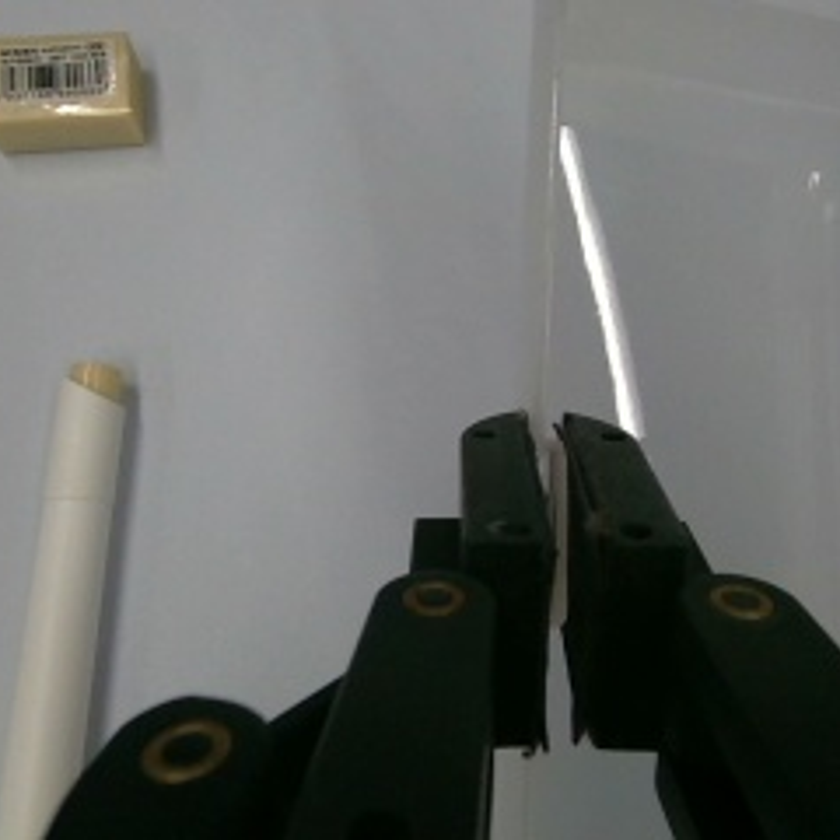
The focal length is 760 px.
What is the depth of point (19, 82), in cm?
16.8
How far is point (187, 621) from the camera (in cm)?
15.2
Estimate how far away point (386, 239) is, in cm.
17.9
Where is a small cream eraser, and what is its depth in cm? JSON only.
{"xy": [64, 89], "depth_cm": 16.8}
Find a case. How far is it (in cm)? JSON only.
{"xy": [771, 351], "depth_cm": 17.6}
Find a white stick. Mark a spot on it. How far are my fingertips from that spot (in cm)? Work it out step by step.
Where the fingertips would meet: at (524, 464), depth ≈ 11.2 cm
White stick: at (68, 593), depth ≈ 14.3 cm
Ahead = object depth − fingertip depth = 14.3 − 11.2 = 3.1 cm
Right of the fingertips ≈ -8.4 cm
Down from the fingertips ≈ 2.6 cm
Total distance = √(ahead² + right² + down²) = √(3.1² + (-8.4)² + 2.6²) = 9.3 cm
